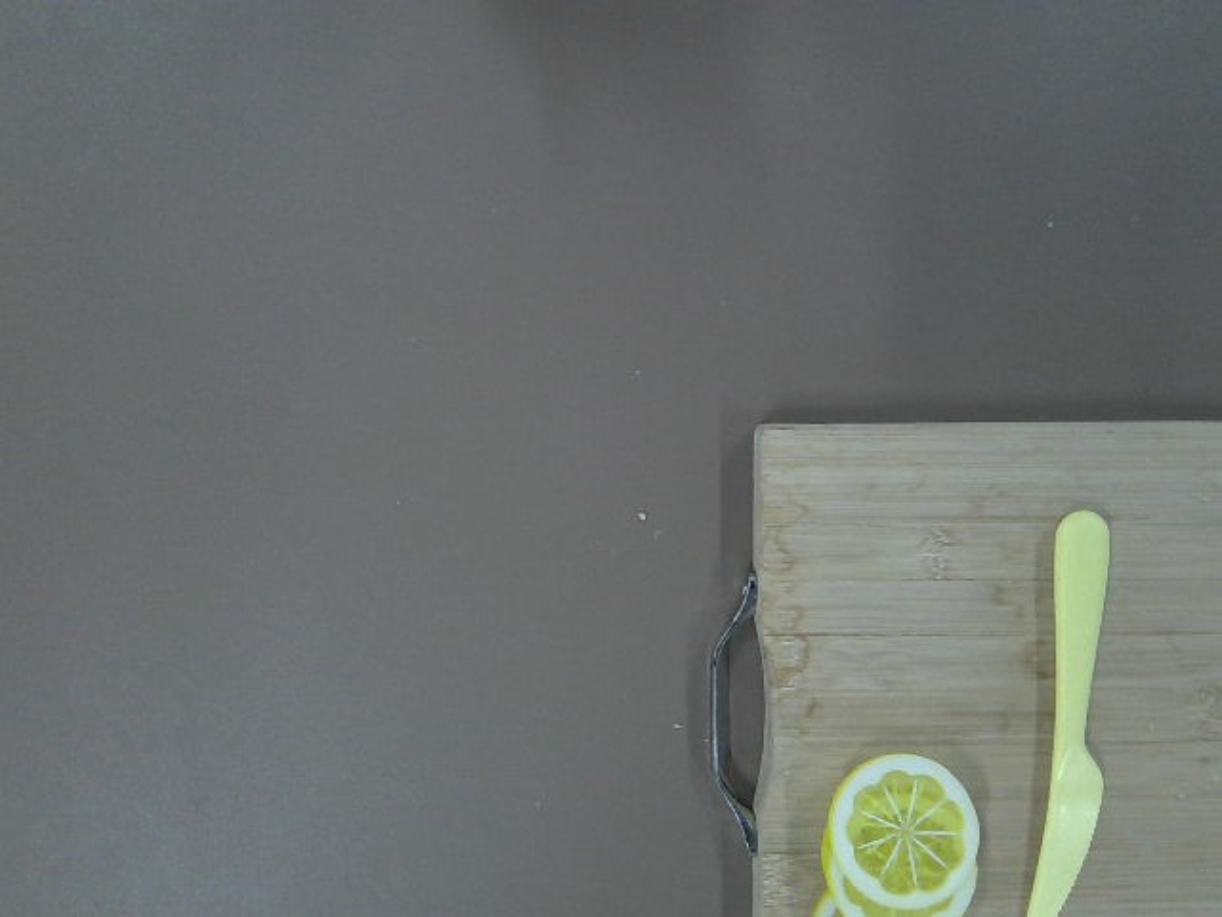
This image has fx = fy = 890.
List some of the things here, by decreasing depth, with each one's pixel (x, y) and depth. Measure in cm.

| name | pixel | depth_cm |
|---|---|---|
| wooden cutting board | [904, 572] | 35.5 |
| yellow plastic knife | [1081, 553] | 35.1 |
| yellow lemon slice | [904, 831] | 34.1 |

